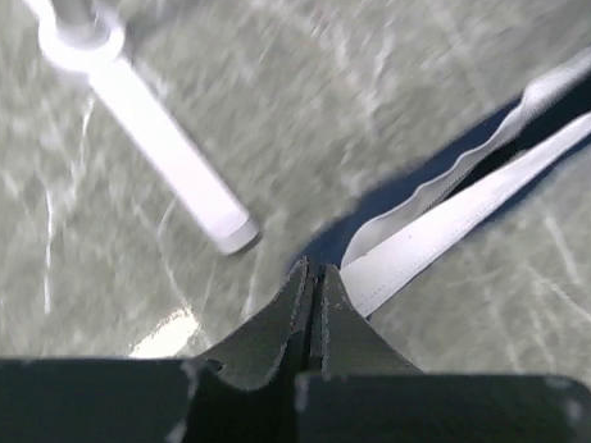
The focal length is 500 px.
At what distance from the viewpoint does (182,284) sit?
35.2 centimetres

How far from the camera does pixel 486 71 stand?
424mm

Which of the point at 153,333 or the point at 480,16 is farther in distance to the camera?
the point at 480,16

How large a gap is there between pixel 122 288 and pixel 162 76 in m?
0.161

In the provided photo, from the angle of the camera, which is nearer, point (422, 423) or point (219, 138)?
point (422, 423)

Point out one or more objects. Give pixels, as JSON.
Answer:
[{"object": "white band", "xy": [469, 217]}]

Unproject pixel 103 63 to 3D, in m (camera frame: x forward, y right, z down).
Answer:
(0.359, -0.133, -0.110)

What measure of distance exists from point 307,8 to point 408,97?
114 millimetres

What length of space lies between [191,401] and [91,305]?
331mm

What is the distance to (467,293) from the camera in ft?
1.223

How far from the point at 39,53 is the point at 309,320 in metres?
0.367

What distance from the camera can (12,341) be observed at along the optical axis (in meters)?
0.332

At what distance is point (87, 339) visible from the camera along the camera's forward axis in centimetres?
33.7

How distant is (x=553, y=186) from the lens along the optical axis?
40.5 centimetres

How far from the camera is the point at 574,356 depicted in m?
0.370

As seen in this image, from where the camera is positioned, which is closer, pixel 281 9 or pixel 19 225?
pixel 19 225

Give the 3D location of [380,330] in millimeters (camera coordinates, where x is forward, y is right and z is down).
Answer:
(359, 61, 79)

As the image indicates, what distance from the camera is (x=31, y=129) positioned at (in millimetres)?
366
